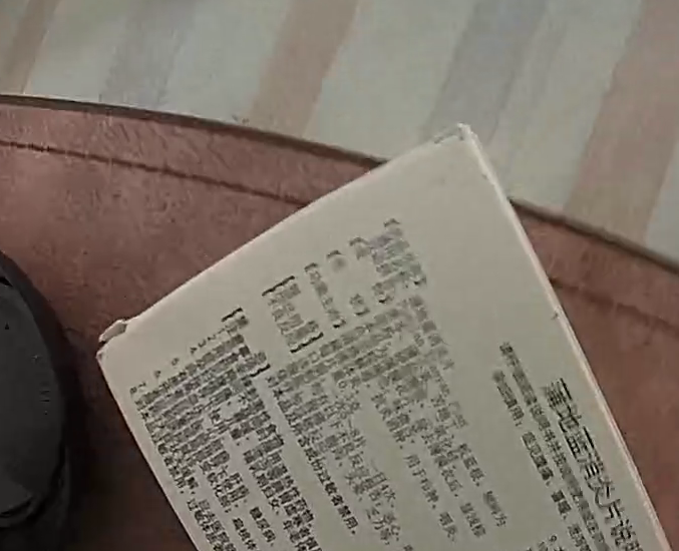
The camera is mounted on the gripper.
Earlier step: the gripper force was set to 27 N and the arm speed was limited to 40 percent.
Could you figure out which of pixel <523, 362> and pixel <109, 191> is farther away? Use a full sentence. Looking at pixel <523, 362> and pixel <109, 191>, the one further back is pixel <109, 191>.
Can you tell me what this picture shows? A pale box covered in Chinese print lies on a reddish-brown surface with a curved edge, with part of a dark rounded object at the left and a striped surface behind.
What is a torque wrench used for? It is used to tighten a bolt or nut to a set amount of torque.
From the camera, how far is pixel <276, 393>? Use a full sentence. The camera sees pixel <276, 393> at a depth of 9.2cm.
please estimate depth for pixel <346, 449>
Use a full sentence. From the lens, pixel <346, 449> is about 9.0cm away.
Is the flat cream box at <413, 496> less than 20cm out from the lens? yes
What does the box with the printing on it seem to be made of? It seems to be made of thin cardboard.
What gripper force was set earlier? 27 N
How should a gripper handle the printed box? Grip it lightly by its opposite edges so the thin sides don't get crushed.
